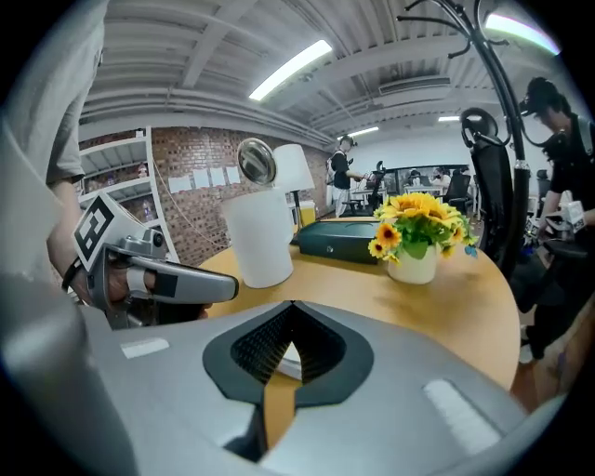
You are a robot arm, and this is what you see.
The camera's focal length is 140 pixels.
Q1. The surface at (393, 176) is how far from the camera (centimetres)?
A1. 401.0 centimetres

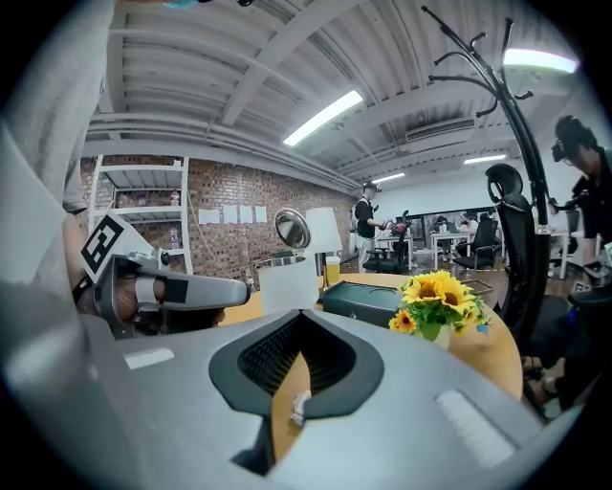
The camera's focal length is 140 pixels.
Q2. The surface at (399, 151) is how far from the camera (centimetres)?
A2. 262.9 centimetres

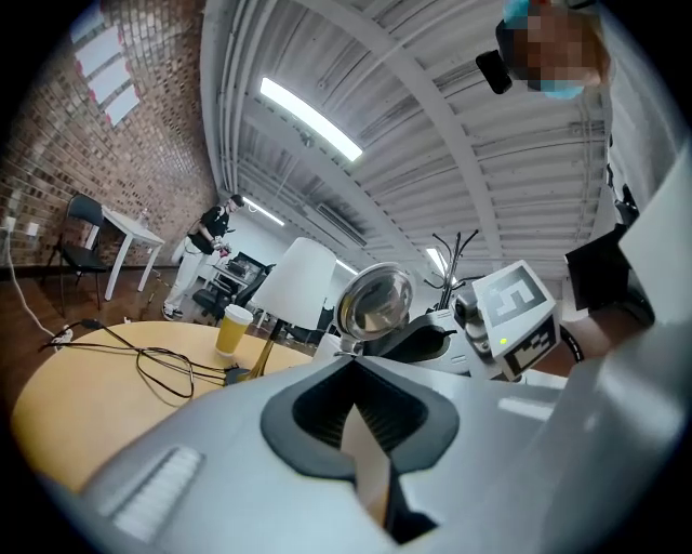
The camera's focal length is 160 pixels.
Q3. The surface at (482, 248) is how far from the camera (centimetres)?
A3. 244.1 centimetres

